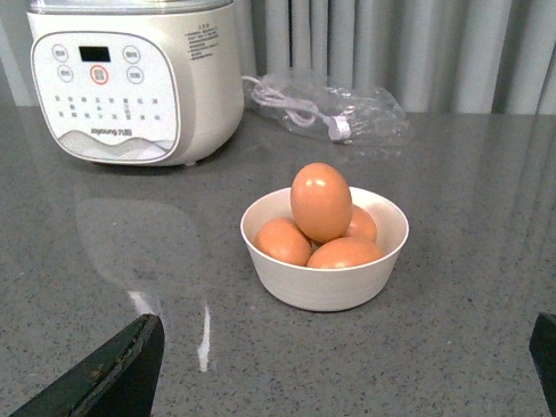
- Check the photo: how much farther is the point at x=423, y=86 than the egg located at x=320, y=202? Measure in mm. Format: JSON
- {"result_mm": 400}
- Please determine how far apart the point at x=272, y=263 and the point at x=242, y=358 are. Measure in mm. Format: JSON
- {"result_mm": 61}
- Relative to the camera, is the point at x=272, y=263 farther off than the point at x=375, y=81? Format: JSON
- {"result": false}
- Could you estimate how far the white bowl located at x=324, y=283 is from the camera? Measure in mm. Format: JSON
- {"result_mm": 281}
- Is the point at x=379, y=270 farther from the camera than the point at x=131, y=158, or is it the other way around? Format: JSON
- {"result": "point at x=131, y=158"}
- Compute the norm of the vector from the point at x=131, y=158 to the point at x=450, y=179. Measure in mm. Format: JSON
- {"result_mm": 345}
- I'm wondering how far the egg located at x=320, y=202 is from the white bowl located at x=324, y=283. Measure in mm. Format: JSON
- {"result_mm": 54}
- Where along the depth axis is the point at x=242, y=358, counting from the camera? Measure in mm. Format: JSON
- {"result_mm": 274}
